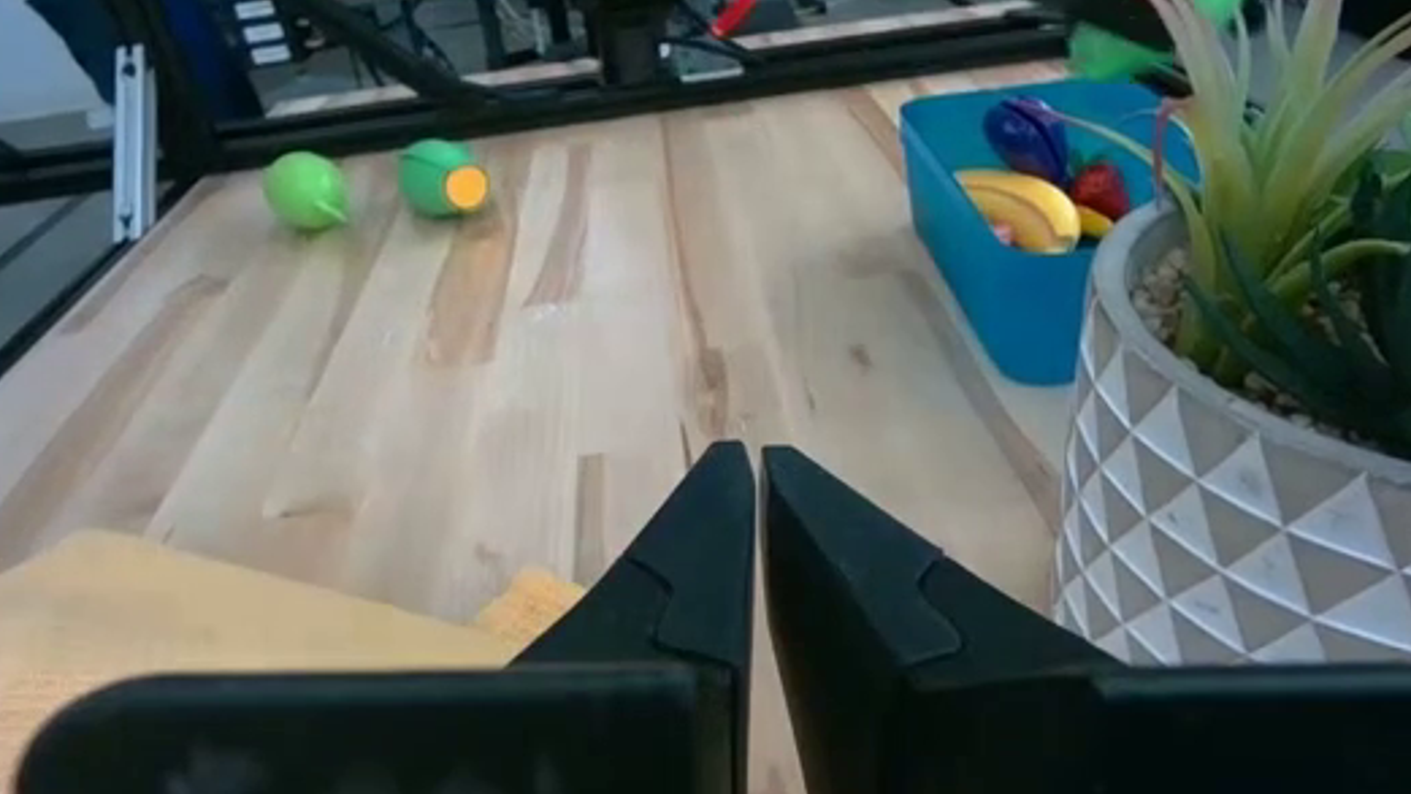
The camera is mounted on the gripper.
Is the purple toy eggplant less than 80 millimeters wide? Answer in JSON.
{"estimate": true}
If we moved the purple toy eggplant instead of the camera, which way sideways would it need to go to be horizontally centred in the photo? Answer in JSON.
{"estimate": "left"}
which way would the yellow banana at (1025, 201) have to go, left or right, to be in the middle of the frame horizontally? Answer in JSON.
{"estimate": "left"}
